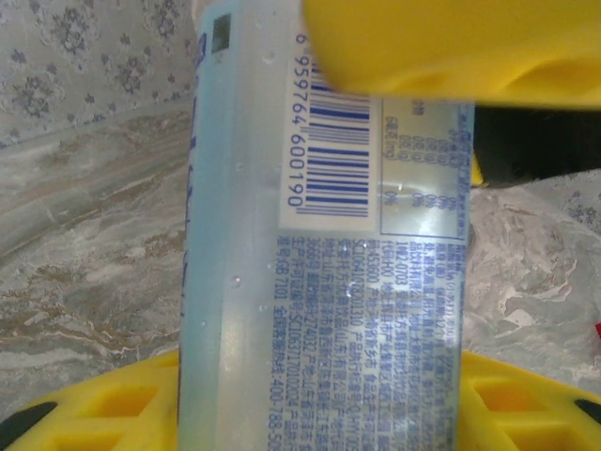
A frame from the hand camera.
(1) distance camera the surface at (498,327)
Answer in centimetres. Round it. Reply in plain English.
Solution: The distance between the lens and the surface at (498,327) is 38 cm.
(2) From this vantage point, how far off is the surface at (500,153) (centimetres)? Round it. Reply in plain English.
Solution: The distance between the lens and the surface at (500,153) is 14 cm.
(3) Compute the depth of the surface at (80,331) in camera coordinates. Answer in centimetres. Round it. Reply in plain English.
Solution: The distance between the lens and the surface at (80,331) is 30 cm.
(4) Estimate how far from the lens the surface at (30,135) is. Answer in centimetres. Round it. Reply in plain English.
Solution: Looking through the camera, the surface at (30,135) is about 42 cm away.
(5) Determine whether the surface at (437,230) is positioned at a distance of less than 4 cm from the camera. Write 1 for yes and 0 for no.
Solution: 0
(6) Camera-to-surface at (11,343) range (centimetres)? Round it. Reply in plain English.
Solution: Looking through the camera, the surface at (11,343) is about 28 cm away.
